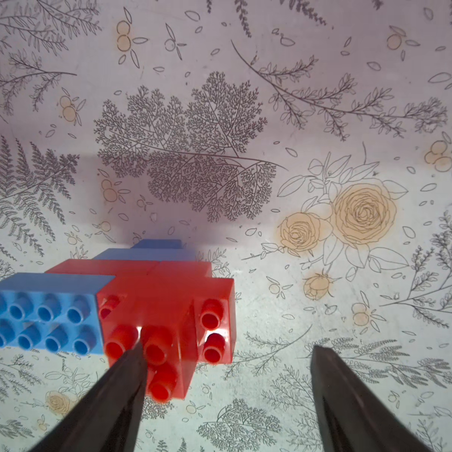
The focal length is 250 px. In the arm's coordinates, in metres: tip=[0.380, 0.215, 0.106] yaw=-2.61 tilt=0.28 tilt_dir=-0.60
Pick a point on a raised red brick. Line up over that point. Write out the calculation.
Raised red brick: at (171, 368)
Where the gripper would land: (249, 268)
Offset right in the picture ≈ -0.026 m
Offset up in the picture ≈ -0.001 m
Picture right, in the arm's axes = (cos(yaw), sin(yaw)) = (cos(-2.61), sin(-2.61)) = (-0.862, -0.507)
Picture up, in the arm's axes = (-sin(yaw), cos(yaw)) = (0.507, -0.862)
Move = offset right · picture right + offset up · picture up = -0.026 · (-0.862, -0.507) + (-0.001) · (0.507, -0.862) = (0.022, 0.014) m
Goal = tip + move = (0.380, 0.215) + (0.022, 0.014) = (0.402, 0.229) m
Distance to move = √(0.022² + 0.014²) = 0.026 m
Lined up already (within 0.02 m)? 0.026 ≥ 0.02, so no
